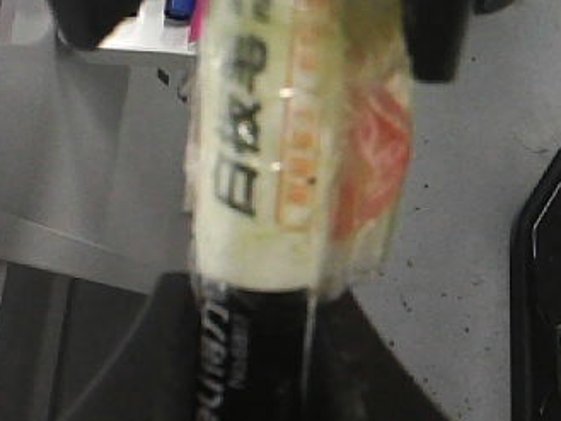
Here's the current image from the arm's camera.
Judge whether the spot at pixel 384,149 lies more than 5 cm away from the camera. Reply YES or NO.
YES
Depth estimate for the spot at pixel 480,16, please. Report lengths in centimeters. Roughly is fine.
111 cm
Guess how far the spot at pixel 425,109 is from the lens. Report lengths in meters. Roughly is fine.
1.09 m
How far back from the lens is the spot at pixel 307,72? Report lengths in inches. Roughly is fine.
4 in
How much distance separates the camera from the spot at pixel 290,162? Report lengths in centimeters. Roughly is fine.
10 cm
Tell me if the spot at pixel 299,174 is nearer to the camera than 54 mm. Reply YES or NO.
NO
